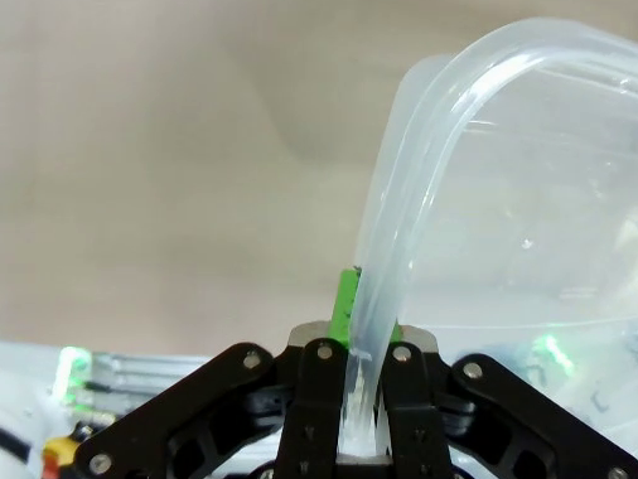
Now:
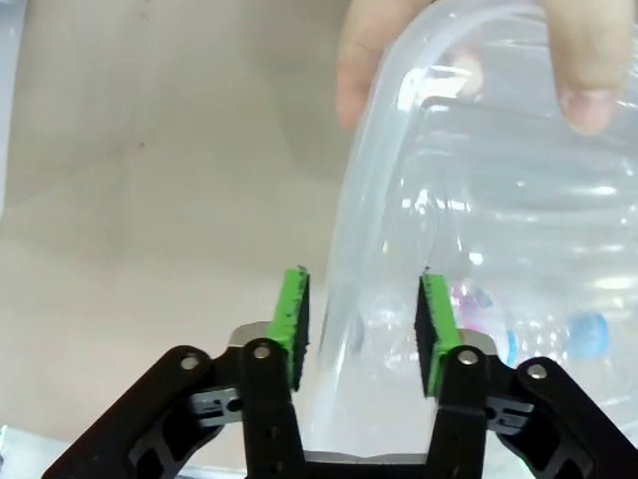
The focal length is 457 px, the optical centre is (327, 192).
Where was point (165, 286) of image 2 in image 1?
[77, 55]
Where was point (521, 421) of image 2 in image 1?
on the gripper
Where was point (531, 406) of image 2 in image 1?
on the gripper
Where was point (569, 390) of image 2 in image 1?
on the gripper
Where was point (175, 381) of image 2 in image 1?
on the gripper
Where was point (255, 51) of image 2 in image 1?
out of view
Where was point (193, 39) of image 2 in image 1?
out of view
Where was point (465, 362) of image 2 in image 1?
on the gripper
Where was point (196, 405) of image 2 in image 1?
on the gripper
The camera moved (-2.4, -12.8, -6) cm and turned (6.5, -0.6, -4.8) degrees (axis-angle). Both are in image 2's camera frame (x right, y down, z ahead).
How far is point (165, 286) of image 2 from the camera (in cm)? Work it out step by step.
In image 1: (77, 55)
Lens distortion: too large to triangulate
Estimated depth ≈ 29.6 cm
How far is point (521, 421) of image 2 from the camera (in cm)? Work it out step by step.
In image 1: it moves with the camera, so can't triangulate
Estimated depth ≈ 9.6 cm
